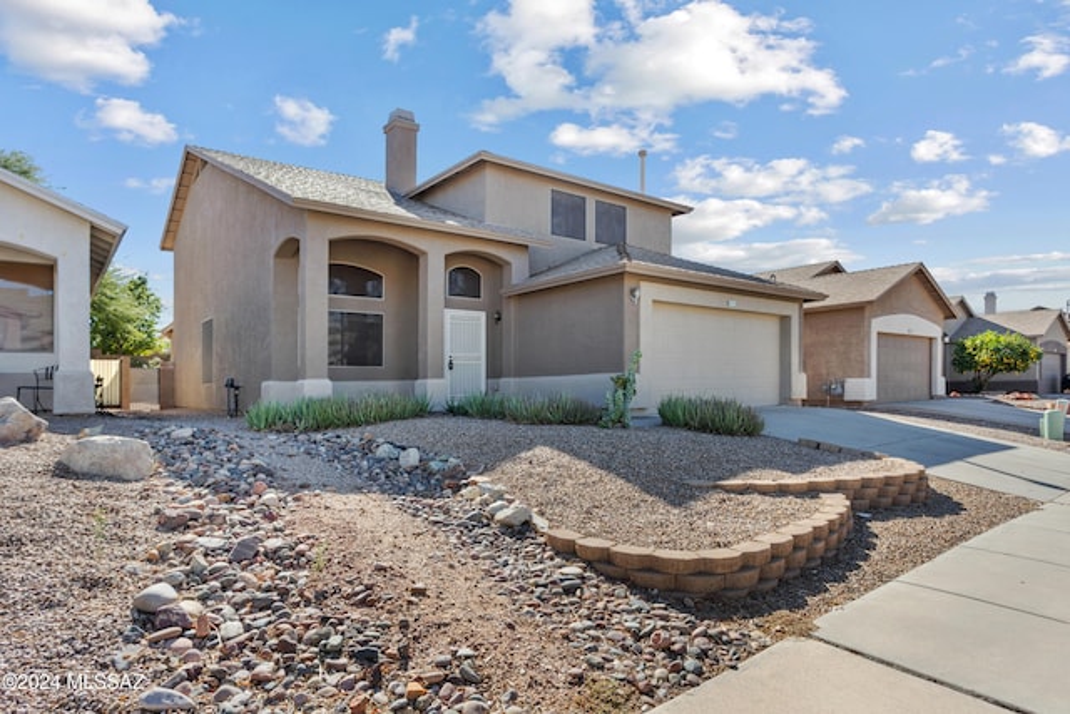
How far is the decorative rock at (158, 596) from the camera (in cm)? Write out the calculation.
Opposite edges: (133, 608), (174, 588)
Real size ~ 25.3 cm
Apparent size = sqrt((174 - 133)**2 + (608 - 588)**2) = 46 px
Focal length ~ 610 px
Distance from the camera = focal length * real size / apparent size = 610 * 25.3 / 46 = 335.5 cm
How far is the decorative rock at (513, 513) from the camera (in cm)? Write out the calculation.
Opposite edges: (494, 523), (531, 509)
Real size ~ 32.8 cm
Apparent size = sqrt((531 - 494)**2 + (523 - 509)**2) = 40 px
Distance from the camera = focal length * real size / apparent size = 610 * 32.8 / 40 = 500.2 cm
